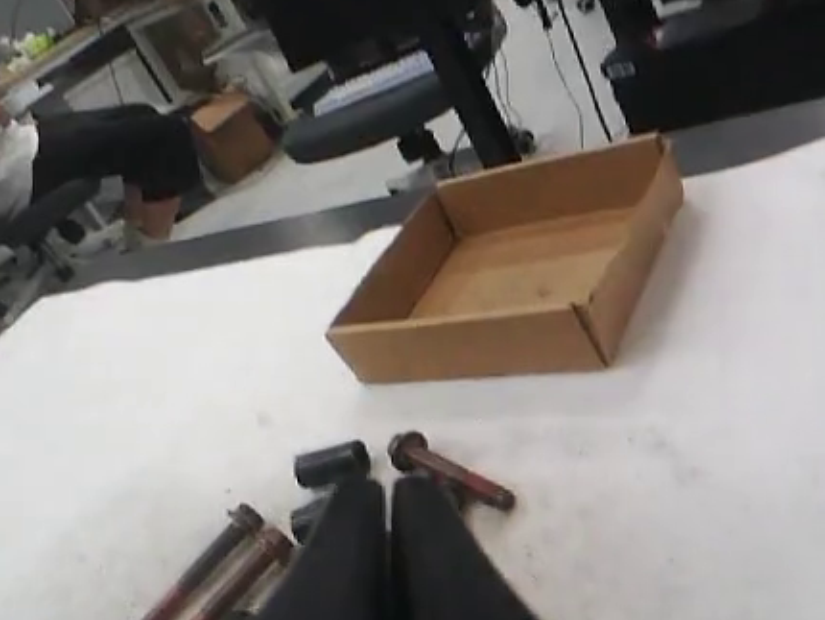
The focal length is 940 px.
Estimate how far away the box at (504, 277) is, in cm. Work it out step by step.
True size: about 17.6 cm
Opposite edges: (341, 313), (660, 244)
Size in the image = sqrt((660 - 341)^2 + (313 - 244)^2) = 326 px
Depth = focal length * true size / size in the image = 940 * 17.6 / 326 = 50.7 cm
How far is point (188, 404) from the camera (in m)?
0.602
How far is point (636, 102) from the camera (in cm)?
178.3
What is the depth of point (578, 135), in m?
2.454
